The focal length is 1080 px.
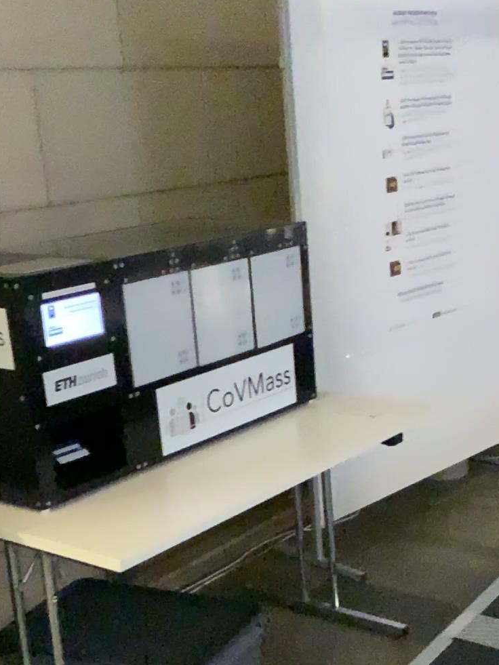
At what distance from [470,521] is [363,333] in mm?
851

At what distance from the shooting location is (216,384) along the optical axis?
110 inches

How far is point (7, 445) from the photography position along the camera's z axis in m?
2.44

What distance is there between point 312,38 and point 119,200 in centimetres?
82

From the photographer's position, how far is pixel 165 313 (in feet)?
8.72

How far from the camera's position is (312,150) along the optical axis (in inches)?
138

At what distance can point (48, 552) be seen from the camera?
2.25m

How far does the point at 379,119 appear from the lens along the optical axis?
367cm

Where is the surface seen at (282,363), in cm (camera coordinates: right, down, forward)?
(9, 9, 300)

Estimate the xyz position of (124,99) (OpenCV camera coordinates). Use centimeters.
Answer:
(-40, -75, 366)

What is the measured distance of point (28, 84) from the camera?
3.34 m

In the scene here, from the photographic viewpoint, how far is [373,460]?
3857 millimetres

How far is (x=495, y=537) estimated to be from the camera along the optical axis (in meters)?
3.77

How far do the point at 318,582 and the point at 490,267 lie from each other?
1484 millimetres

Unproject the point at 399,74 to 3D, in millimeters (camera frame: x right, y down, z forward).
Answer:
(508, -868, 3722)
